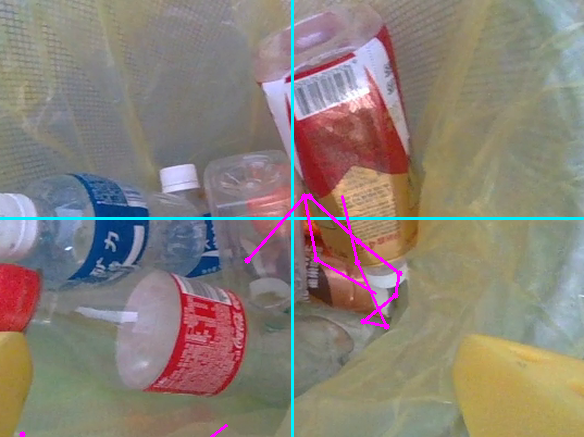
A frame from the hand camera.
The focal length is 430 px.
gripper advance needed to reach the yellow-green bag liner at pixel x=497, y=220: 6.3 centimetres
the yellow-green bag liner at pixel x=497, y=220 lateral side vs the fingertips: right
